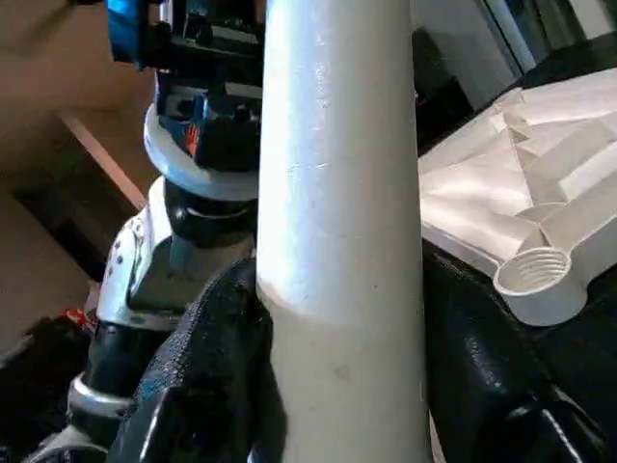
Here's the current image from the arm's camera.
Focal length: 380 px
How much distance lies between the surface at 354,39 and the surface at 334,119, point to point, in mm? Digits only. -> 22
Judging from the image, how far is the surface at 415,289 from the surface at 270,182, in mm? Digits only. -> 41
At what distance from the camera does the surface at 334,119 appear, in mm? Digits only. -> 86
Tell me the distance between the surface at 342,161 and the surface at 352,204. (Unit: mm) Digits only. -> 10
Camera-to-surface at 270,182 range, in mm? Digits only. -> 92
